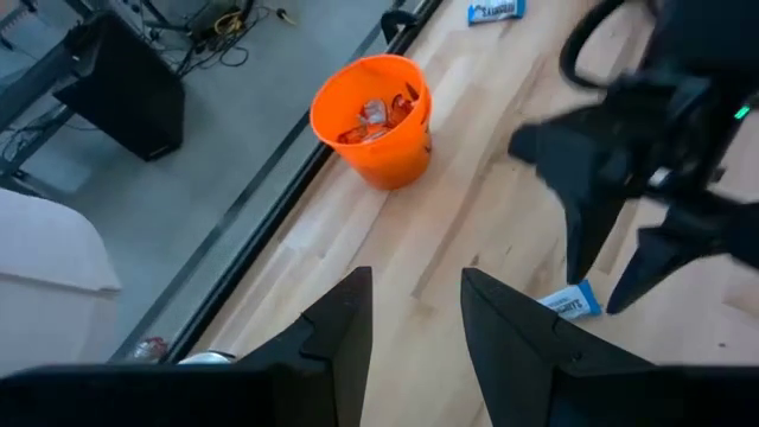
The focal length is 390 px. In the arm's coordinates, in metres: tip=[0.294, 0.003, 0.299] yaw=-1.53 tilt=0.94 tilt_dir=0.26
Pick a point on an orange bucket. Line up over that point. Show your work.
Orange bucket: pixel (388, 159)
Where the gripper would land: (488, 405)
Offset right in the picture ≈ -0.075 m
Offset up in the picture ≈ 0.259 m
Picture right, in the arm's axes = (cos(yaw), sin(yaw)) = (cos(-1.53), sin(-1.53)) = (0.041, -0.999)
Picture up, in the arm's axes = (-sin(yaw), cos(yaw)) = (0.999, 0.041)
Move = offset right * picture right + offset up * picture up = -0.075 * (0.041, -0.999) + 0.259 * (0.999, 0.041) = (0.256, 0.086) m
Target = tip + move = (0.294, 0.003) + (0.256, 0.086) = (0.550, 0.089) m
Length of the move = sqrt(0.256^2 + 0.086^2) = 0.270 m
Lined up already (within 0.02 m)? 0.270 >= 0.02, so no
